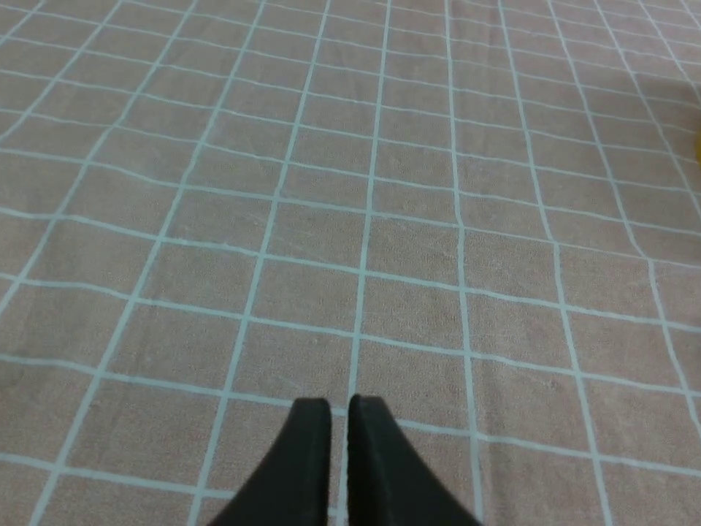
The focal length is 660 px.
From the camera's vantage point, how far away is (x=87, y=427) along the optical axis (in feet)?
0.74

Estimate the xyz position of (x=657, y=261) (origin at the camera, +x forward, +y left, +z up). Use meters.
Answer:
(0.354, -0.160, 0.001)

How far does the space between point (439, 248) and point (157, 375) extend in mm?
153

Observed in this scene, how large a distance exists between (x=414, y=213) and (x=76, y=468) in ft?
0.67

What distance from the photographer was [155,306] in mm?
272

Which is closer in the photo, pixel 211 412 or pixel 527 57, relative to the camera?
pixel 211 412

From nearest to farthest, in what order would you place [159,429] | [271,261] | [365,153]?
[159,429] → [271,261] → [365,153]

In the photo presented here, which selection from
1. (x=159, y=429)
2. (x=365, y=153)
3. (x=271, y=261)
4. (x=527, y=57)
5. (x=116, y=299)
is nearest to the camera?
(x=159, y=429)

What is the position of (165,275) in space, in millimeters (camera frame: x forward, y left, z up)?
(285, 81, -6)

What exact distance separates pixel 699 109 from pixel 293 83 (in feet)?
0.98

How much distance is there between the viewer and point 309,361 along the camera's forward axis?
265 millimetres

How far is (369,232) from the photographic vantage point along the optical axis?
331 millimetres

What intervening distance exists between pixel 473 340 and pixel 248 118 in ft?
0.62

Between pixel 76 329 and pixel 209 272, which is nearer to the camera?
pixel 76 329

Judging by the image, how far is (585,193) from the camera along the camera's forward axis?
15.35 inches

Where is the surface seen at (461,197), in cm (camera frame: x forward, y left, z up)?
(36.6, -6.1, 3.6)

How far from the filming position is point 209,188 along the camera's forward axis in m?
0.33

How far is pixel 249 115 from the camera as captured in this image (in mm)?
388

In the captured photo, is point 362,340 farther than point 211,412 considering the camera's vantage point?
Yes

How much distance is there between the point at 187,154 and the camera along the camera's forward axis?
0.35 metres

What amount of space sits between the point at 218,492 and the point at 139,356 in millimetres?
65

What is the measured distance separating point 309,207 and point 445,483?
15.6cm

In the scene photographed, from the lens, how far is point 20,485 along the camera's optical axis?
0.681 ft
